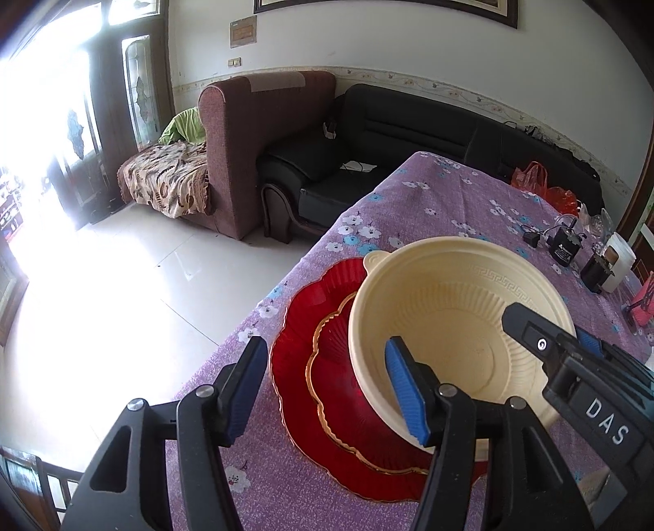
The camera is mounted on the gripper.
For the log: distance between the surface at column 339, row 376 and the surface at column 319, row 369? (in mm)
About 18 mm.
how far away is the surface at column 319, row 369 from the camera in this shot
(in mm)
About 170 mm.
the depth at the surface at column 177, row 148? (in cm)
About 165.8 cm.
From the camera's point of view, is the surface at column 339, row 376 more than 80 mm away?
Yes.
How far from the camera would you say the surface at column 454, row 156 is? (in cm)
About 115.8 cm.
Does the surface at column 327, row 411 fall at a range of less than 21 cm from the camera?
Yes.
